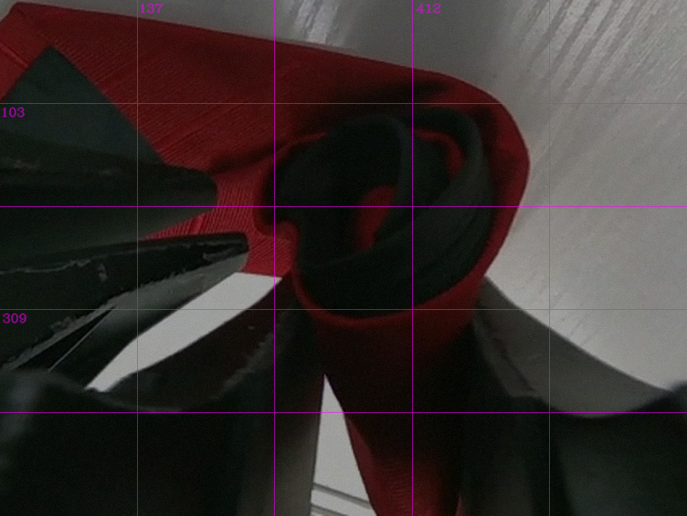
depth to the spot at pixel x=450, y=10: 142 mm.
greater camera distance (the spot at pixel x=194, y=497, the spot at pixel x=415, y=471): The spot at pixel x=415, y=471.
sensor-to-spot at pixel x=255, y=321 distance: 105 mm.
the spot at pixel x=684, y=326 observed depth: 194 mm.
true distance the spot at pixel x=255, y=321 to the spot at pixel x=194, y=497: 48 mm.
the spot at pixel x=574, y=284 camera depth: 188 mm.
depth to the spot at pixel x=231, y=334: 99 mm.
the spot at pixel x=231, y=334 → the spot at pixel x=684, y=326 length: 159 mm.
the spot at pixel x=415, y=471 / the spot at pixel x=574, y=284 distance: 95 mm.
